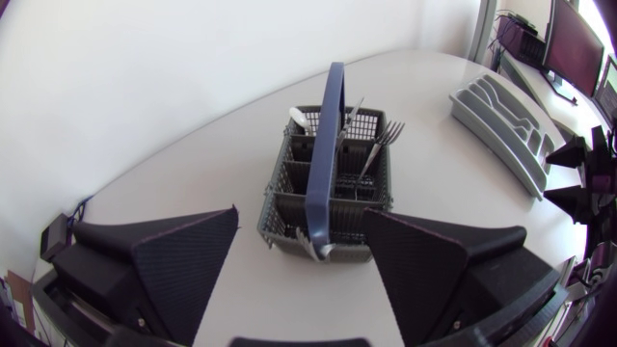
<question>At what distance from the camera does the point at <363, 85> appear?
A. 8.2 inches B. 22.4 inches C. 13.6 inches</question>
<answer>B</answer>
<question>Is the point at <285, 204> or is the blue handle @ <327, 145> the farther one from the camera?
A. the blue handle @ <327, 145> B. the point at <285, 204></question>
<answer>B</answer>
<question>I'm wondering how far the blue handle @ <327, 145> is from the point at <289, 104>.
A. 31.0 inches B. 15.6 inches C. 61.5 inches</question>
<answer>B</answer>
<question>From the viewpoint of this shot, is the point at <277, 49> under 48 inches away?
A. No B. Yes</question>
<answer>B</answer>
<question>distance camera the point at <383, 224>
A. 1.8 inches B. 1.0 inches C. 0.5 inches D. 3.4 inches</question>
<answer>D</answer>
<question>What's the as-the-crow-flies distance from the point at <277, 49> to the point at <383, 224>?
A. 21.4 inches B. 33.3 inches</question>
<answer>A</answer>
<question>Distance from the point at <441, 83> to the point at <285, 204>?
A. 23.7 inches B. 42.3 inches</question>
<answer>A</answer>
